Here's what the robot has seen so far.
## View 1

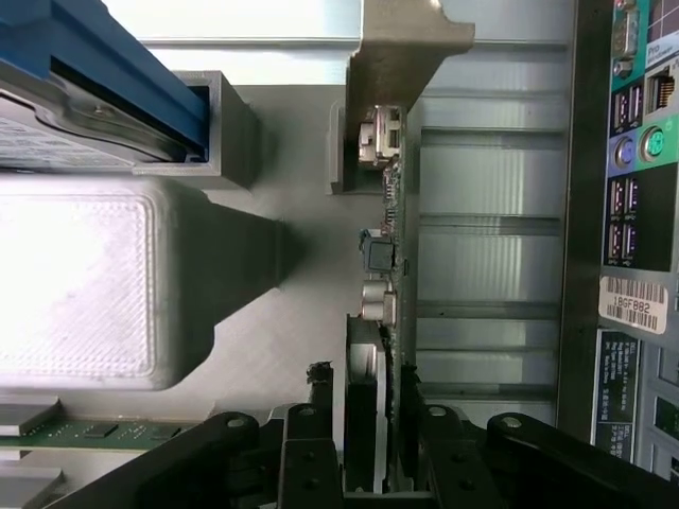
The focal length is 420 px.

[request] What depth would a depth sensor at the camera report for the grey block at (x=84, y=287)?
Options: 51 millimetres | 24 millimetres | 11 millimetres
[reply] 51 millimetres
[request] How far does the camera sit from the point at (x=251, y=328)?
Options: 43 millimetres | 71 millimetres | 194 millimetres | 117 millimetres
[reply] 194 millimetres
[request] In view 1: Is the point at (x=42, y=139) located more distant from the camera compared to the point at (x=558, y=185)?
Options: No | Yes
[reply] No
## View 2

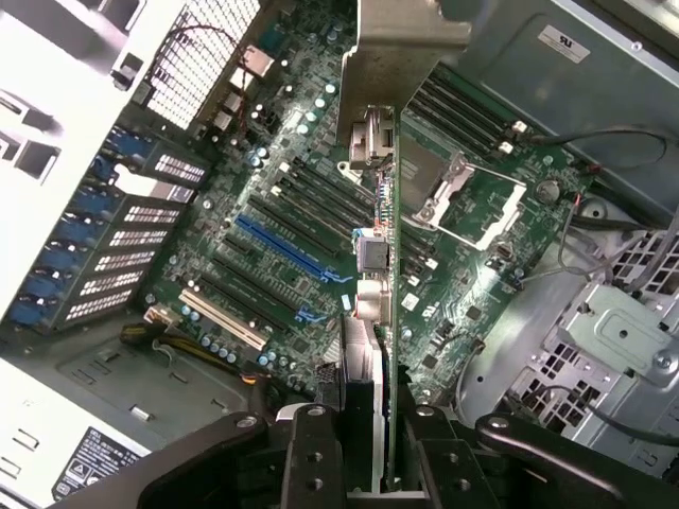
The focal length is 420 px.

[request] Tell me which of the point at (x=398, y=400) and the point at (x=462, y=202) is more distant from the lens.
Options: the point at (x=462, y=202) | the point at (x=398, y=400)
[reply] the point at (x=462, y=202)
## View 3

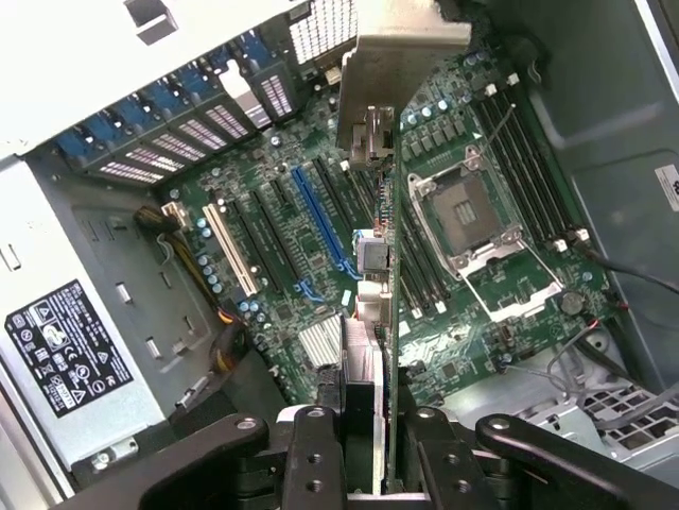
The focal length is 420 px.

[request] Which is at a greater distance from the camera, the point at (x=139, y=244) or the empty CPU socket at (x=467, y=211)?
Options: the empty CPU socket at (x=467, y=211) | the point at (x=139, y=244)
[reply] the empty CPU socket at (x=467, y=211)
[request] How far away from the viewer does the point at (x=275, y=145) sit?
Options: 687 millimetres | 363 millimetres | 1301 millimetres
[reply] 363 millimetres
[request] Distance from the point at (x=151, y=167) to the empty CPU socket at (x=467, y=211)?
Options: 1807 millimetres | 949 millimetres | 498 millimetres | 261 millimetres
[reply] 261 millimetres
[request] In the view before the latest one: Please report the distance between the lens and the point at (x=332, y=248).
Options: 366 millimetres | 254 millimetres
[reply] 366 millimetres
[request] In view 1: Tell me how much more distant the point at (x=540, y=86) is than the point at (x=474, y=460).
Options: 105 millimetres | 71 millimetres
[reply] 105 millimetres
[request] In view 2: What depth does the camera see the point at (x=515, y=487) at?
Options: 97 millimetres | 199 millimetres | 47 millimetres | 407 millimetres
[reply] 97 millimetres
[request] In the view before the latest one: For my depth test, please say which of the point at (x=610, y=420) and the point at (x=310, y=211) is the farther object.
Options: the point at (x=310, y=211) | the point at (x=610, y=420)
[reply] the point at (x=310, y=211)
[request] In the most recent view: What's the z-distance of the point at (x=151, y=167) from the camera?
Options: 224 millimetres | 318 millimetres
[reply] 318 millimetres
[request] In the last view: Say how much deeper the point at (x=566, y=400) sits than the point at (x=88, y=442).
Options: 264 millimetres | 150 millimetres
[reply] 150 millimetres
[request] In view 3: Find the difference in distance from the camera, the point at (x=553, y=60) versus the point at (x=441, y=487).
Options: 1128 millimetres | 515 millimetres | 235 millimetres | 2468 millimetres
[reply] 235 millimetres
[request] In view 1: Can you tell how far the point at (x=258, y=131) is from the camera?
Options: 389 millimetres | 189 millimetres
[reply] 189 millimetres
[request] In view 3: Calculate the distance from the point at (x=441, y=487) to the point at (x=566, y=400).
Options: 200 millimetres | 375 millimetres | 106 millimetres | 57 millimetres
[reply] 375 millimetres
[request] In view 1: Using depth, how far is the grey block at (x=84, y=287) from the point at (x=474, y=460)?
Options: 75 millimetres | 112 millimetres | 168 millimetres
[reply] 75 millimetres
